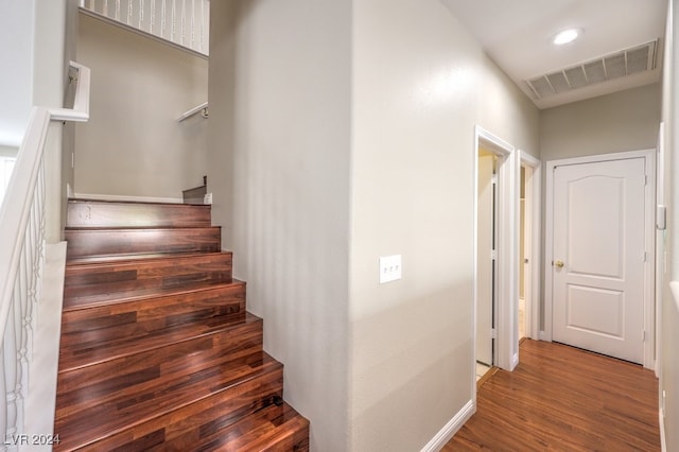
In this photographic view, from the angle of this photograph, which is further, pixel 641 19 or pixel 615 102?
pixel 615 102

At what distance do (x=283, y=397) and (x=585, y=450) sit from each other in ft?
6.20

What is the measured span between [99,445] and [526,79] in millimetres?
3869

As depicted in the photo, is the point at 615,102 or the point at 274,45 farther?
the point at 615,102

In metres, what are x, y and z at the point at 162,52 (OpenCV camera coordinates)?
(-2.23, -2.19, 3.86)

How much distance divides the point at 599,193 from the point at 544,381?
201 centimetres

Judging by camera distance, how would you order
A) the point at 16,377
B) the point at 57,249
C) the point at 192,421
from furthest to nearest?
the point at 57,249 > the point at 192,421 > the point at 16,377

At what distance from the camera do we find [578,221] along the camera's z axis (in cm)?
332

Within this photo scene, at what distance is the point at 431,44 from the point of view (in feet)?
5.93

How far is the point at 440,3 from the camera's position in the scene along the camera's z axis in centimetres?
188

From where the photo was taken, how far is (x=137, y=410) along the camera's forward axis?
1.35 metres

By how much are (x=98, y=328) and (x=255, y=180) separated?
3.86 feet

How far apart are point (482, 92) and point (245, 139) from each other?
6.02 ft

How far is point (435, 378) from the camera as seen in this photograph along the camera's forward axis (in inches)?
73.9

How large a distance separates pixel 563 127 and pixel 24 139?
4465 mm

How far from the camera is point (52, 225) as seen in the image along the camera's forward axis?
1.72m

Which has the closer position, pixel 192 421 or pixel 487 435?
pixel 192 421

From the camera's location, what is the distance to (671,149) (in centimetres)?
140

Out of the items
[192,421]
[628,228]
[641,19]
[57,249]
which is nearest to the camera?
[192,421]

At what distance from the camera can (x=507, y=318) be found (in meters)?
2.84

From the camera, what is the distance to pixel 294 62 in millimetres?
1684

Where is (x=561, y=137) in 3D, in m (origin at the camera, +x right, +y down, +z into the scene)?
(2.50, -1.00, 3.44)

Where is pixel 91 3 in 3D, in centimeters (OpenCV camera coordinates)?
(-264, -237, 326)
